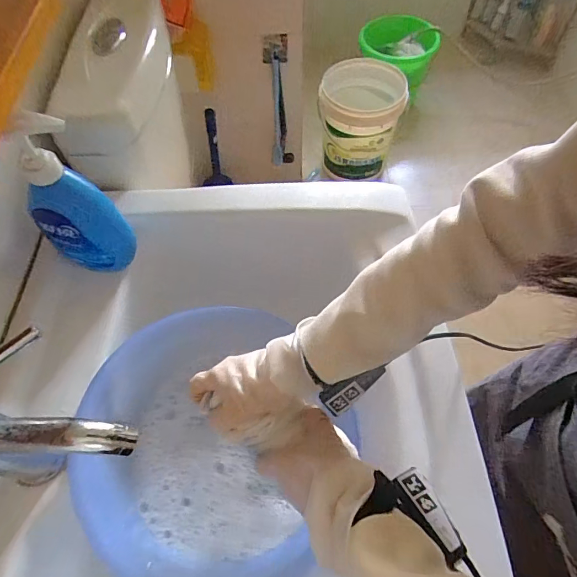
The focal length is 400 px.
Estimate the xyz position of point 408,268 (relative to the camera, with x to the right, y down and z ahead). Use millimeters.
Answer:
(91, -15, 303)

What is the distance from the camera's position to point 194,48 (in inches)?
41.94

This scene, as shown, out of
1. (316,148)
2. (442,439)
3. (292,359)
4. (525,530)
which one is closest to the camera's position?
(292,359)

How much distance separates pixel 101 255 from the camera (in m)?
0.50

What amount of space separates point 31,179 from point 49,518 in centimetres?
35.6

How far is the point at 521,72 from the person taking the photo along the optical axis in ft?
6.27

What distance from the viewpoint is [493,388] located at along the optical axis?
2.049 feet

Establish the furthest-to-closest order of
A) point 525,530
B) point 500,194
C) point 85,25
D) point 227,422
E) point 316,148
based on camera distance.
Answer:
1. point 316,148
2. point 85,25
3. point 525,530
4. point 227,422
5. point 500,194

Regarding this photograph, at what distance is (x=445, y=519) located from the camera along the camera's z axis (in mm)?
314

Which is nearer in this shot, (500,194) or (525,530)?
(500,194)

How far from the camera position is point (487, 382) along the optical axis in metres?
0.66

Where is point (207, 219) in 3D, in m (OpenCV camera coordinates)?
(-0.115, -0.098, 0.569)

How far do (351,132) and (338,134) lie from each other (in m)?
0.05

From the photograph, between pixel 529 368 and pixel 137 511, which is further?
pixel 529 368

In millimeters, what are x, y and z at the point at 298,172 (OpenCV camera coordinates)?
(41, -493, 1702)

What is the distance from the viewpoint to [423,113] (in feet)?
5.95

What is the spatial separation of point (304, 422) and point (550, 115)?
6.642 ft

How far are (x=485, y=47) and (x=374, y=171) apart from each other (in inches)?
39.48

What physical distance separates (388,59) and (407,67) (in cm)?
9.7

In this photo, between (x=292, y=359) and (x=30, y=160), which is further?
(x=30, y=160)

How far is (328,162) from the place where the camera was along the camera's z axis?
167.4 centimetres

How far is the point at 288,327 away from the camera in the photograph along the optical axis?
0.57 metres

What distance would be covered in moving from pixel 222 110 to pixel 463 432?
1201 millimetres
